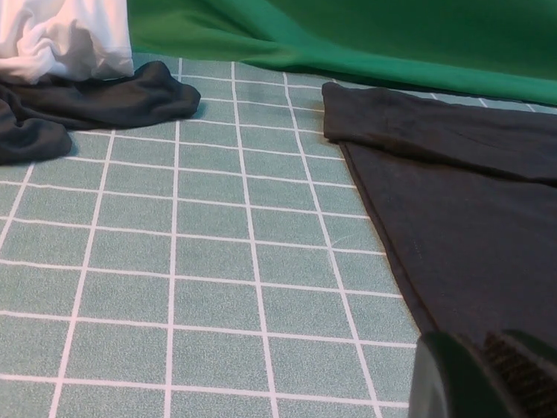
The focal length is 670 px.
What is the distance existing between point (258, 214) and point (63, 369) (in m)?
0.173

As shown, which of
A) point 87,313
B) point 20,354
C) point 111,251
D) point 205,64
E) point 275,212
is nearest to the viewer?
point 20,354

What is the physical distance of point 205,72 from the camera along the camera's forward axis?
604 millimetres

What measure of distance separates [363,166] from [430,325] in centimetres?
16.4

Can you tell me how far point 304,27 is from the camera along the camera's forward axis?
0.623 meters

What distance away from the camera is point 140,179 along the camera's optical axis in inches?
17.27

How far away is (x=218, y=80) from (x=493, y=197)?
25.2cm

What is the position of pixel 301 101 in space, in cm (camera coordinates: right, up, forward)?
(1.9, 9.3, 58.9)

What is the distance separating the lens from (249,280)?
37.3 centimetres

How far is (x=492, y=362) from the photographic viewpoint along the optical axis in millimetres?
106

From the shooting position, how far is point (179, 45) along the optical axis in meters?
0.615

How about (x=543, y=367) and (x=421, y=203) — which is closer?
(x=543, y=367)

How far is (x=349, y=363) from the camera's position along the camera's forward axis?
334 mm

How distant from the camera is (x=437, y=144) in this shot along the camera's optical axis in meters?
0.533

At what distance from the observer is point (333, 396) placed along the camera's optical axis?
12.37 inches

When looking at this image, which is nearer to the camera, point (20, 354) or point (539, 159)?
point (20, 354)

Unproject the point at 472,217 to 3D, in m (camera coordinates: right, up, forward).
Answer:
(0.129, -0.006, 0.466)

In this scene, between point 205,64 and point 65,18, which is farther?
point 205,64

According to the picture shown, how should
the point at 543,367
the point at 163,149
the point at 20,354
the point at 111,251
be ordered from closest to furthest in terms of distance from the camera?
1. the point at 543,367
2. the point at 20,354
3. the point at 111,251
4. the point at 163,149

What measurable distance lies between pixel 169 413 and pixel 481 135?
39.5cm

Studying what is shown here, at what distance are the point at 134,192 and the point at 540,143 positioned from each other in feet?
1.174

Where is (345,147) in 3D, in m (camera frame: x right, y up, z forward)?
(0.051, 0.047, 0.525)

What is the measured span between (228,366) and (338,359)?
0.056 metres
